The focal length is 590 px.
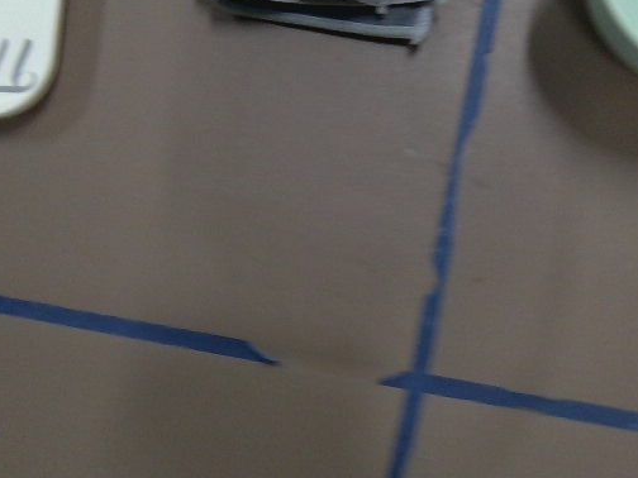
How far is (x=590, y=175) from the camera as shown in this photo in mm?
303

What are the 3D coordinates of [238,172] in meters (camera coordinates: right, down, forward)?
(-0.043, -0.036, 0.318)

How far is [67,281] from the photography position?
32.2 cm

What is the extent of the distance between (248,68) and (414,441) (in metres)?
0.218

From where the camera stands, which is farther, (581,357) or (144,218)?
(144,218)

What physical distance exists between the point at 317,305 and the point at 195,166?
10.0cm

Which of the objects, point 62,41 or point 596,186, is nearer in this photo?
point 596,186

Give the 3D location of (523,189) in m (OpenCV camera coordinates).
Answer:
(0.108, -0.026, 0.305)

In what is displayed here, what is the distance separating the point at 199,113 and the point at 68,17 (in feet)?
0.310

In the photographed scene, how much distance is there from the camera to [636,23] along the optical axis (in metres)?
0.304

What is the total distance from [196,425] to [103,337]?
0.069m

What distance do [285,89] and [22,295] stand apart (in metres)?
0.182

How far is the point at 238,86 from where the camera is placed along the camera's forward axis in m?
0.321

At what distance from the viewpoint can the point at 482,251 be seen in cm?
30.5

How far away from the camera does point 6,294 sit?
32.4 centimetres

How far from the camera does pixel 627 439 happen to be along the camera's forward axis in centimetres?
29.3

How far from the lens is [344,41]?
318 mm

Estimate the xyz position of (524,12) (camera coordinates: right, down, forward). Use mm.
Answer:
(111, -123, 312)

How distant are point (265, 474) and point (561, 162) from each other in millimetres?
226

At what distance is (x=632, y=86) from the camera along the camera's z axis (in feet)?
1.000

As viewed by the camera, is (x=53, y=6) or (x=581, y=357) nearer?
(x=581, y=357)
